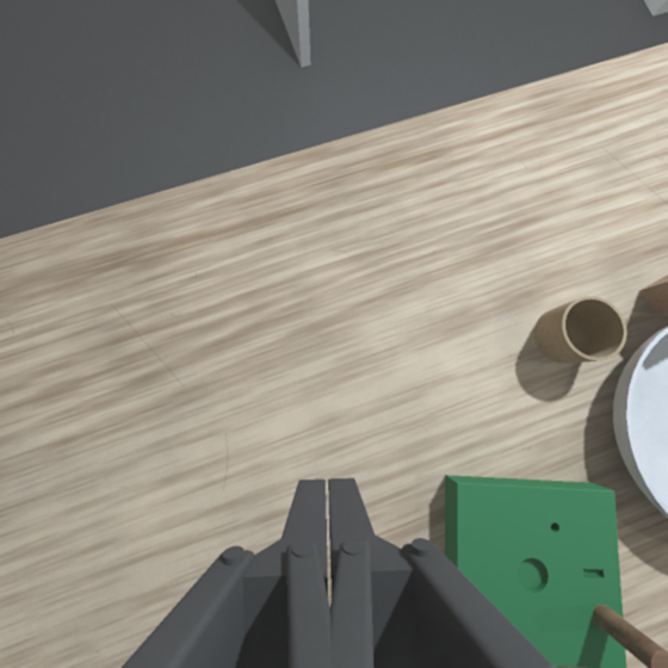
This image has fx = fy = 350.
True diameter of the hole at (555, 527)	0.005 metres
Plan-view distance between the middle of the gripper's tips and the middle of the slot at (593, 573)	0.149 metres
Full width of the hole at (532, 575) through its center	0.016 metres
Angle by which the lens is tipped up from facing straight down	10°
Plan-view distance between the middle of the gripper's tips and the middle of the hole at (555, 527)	0.125 metres
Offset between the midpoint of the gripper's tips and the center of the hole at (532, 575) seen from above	0.119 metres
